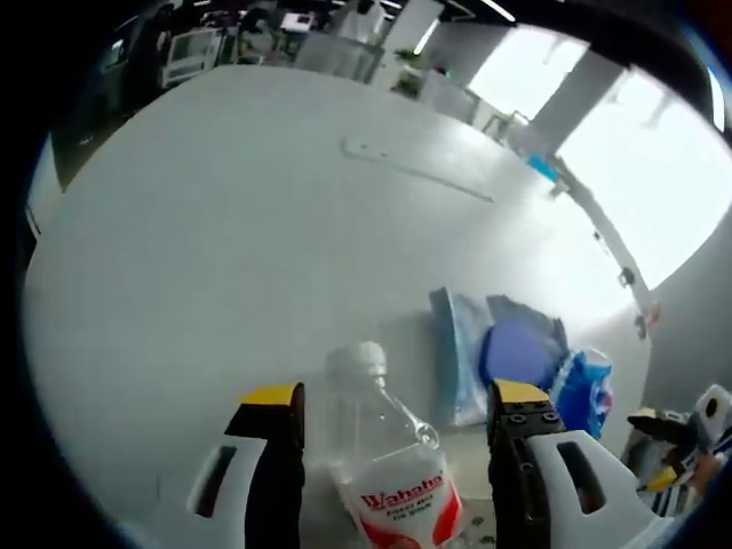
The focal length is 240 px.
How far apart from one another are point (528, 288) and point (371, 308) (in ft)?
0.779

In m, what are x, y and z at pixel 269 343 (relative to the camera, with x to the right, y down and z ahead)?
(-0.075, 0.039, 0.136)

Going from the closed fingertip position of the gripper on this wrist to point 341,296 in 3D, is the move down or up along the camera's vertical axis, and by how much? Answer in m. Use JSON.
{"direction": "up", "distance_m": 0.039}

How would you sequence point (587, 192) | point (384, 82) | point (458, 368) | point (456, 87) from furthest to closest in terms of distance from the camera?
point (384, 82) → point (587, 192) → point (456, 87) → point (458, 368)

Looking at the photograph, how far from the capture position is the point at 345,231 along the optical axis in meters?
0.214

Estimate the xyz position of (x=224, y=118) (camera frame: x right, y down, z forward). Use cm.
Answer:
(-25.1, -24.8, 24.4)

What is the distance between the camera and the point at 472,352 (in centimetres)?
18.5

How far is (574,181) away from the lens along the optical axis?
176.1 cm

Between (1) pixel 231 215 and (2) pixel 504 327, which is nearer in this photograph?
(1) pixel 231 215

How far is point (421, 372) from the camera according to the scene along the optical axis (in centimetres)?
16.8

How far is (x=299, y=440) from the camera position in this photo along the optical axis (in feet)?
0.246

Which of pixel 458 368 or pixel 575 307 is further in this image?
pixel 575 307

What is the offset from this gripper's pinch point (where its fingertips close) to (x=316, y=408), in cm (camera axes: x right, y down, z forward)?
(-4.1, 2.6, 0.2)

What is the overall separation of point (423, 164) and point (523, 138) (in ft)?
5.406

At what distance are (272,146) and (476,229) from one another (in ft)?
0.951

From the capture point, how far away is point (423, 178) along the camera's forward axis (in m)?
0.336

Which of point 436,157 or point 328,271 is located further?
point 436,157

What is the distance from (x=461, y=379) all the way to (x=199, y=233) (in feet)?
0.751

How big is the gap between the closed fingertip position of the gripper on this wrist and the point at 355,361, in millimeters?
22

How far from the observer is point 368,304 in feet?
0.597

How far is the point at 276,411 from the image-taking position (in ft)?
0.254

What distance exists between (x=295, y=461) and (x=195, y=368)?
0.093 meters

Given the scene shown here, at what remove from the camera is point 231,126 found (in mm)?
238

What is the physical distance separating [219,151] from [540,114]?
10.626 ft

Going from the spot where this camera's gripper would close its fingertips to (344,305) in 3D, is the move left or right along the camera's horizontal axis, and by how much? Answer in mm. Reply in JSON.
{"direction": "left", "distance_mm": 29}

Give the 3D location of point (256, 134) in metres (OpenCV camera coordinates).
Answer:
(-0.177, -0.196, 0.247)

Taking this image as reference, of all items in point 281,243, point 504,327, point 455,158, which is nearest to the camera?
point 281,243
